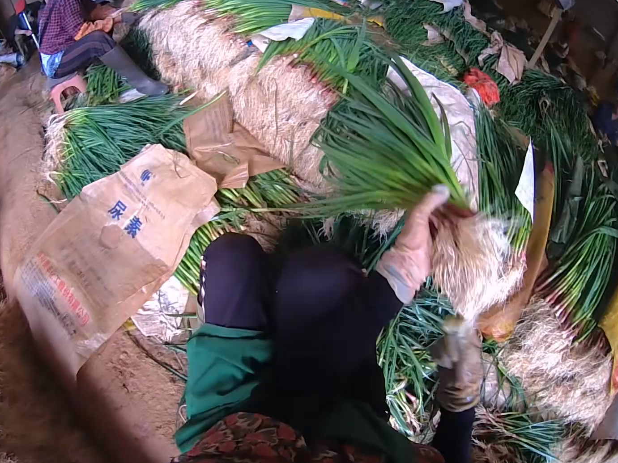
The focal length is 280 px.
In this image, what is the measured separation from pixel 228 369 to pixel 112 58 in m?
1.396

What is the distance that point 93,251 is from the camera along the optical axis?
75.1cm

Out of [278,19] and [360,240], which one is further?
[278,19]

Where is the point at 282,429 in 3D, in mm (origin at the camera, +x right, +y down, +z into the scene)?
(-19, 178, 199)

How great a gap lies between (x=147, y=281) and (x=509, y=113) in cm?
241.0

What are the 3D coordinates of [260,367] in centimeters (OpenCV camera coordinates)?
(-7.4, 21.9, 39.9)

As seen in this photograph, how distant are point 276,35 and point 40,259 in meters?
1.141

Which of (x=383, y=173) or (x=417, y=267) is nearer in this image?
(x=417, y=267)

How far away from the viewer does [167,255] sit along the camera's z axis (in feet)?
2.641

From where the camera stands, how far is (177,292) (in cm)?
80.0

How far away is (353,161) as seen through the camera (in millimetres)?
501

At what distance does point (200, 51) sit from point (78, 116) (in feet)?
2.015

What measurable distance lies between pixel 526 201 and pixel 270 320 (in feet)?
2.370

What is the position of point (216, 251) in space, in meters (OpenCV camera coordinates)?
(-0.160, 0.036, 0.460)

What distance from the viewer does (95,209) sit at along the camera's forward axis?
82.7cm

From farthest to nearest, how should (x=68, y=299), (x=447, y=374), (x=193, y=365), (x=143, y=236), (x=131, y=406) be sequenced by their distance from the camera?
1. (x=143, y=236)
2. (x=68, y=299)
3. (x=131, y=406)
4. (x=193, y=365)
5. (x=447, y=374)

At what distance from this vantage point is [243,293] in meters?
0.431

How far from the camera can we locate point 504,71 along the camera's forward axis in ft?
4.640

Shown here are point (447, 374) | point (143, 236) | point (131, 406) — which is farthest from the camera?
point (143, 236)

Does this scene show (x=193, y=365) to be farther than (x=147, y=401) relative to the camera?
No

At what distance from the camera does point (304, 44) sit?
0.690 m

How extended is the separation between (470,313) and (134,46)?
6.514ft

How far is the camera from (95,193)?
837 mm
